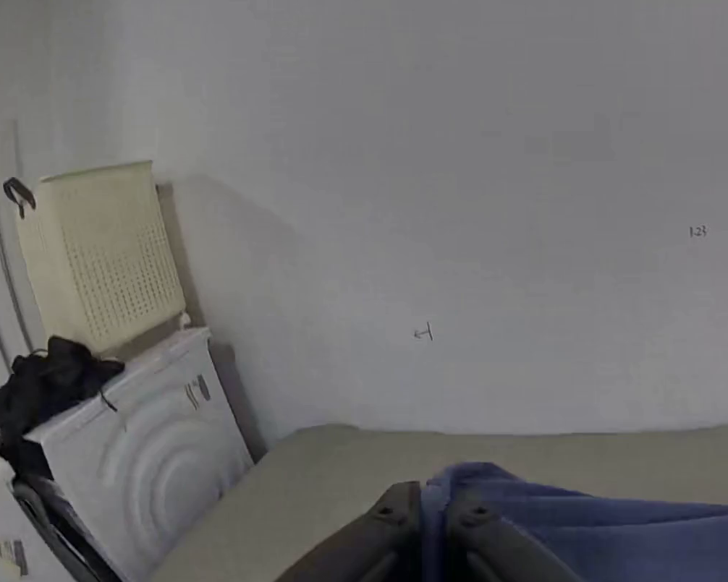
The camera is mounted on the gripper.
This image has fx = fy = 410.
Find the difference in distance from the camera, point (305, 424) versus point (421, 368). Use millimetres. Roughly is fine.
196

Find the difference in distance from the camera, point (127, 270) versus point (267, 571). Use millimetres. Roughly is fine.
332

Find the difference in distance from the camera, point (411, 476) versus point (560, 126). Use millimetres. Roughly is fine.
134

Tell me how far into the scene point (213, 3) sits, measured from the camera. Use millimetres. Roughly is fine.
935

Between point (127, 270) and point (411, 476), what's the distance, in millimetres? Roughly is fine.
868

